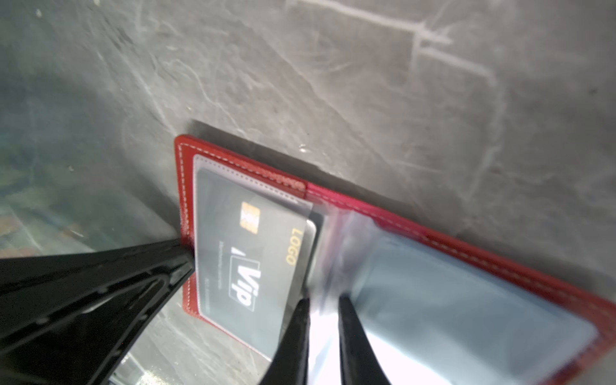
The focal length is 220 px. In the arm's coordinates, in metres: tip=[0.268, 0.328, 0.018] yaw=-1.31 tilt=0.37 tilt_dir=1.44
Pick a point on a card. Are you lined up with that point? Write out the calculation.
Card: pixel (253, 253)
Going straight down, the gripper lands at: (320, 306)
Offset right in the picture ≈ -0.031 m
Offset up in the picture ≈ 0.020 m
Picture right, in the arm's axes = (cos(yaw), sin(yaw)) = (cos(-1.31), sin(-1.31)) = (0.258, -0.966)
Picture up, in the arm's axes = (-sin(yaw), cos(yaw)) = (0.966, 0.258)
Move = offset right × picture right + offset up × picture up = -0.031 × (0.258, -0.966) + 0.020 × (0.966, 0.258) = (0.011, 0.035) m
Target = tip + move = (0.268, 0.328) + (0.011, 0.035) = (0.279, 0.363) m
Distance to move = √(0.011² + 0.035²) = 0.037 m
Lined up (within 0.02 m)? 0.037 ≥ 0.02, so no
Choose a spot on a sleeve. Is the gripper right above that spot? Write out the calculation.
Sleeve: pixel (322, 340)
Going straight down, the gripper lands at: (320, 306)
Offset right in the picture ≈ 0.000 m
Offset up in the picture ≈ -0.018 m
Picture right, in the arm's axes = (cos(yaw), sin(yaw)) = (cos(-1.31), sin(-1.31)) = (0.258, -0.966)
Picture up, in the arm's axes = (-sin(yaw), cos(yaw)) = (0.966, 0.258)
Move = offset right × picture right + offset up × picture up = 0.000 × (0.258, -0.966) + (-0.018) × (0.966, 0.258) = (-0.017, -0.005) m
Target = tip + move = (0.268, 0.328) + (-0.017, -0.005) = (0.251, 0.323) m
Distance to move = √((-0.017)² + (-0.005)²) = 0.018 m
Lined up (within 0.02 m)? 0.018 < 0.02, so yes
